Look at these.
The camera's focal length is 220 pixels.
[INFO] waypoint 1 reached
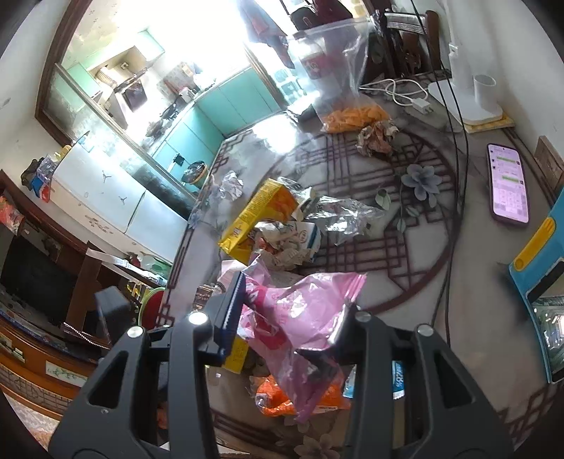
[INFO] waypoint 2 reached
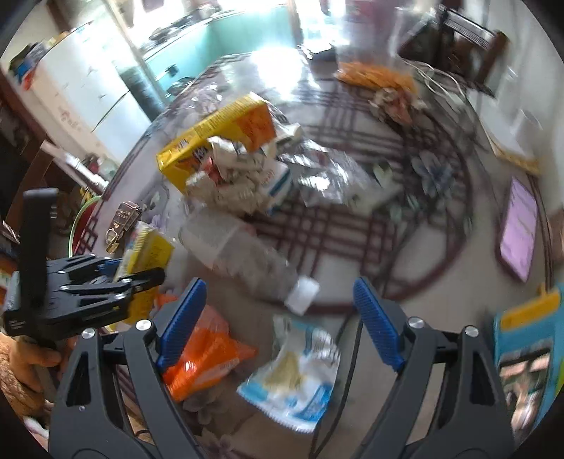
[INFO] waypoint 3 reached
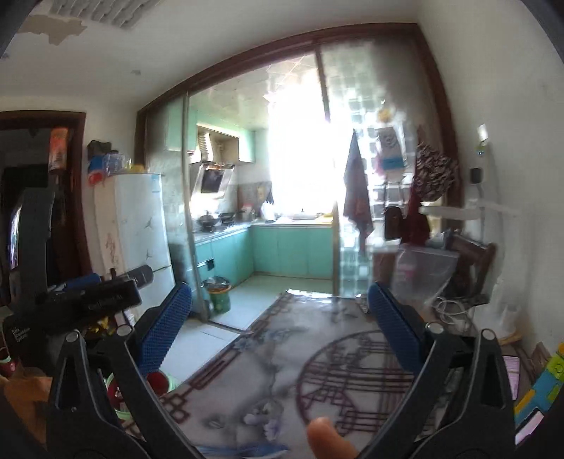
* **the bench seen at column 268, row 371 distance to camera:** 17.1 inches
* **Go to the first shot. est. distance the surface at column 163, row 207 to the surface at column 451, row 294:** 84.6 inches
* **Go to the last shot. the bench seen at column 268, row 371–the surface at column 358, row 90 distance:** 56.2 inches
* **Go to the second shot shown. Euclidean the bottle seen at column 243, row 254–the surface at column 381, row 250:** 5.5 inches
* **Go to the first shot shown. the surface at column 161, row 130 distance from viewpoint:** 85.4 inches
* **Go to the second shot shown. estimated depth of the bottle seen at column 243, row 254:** 7.5 inches
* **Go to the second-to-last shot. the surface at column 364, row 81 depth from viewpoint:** 12.7 inches
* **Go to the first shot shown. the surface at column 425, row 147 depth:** 12.9 inches
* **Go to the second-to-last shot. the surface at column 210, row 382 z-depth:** 6.2 inches
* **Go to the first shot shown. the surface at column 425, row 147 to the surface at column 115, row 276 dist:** 129.1 inches
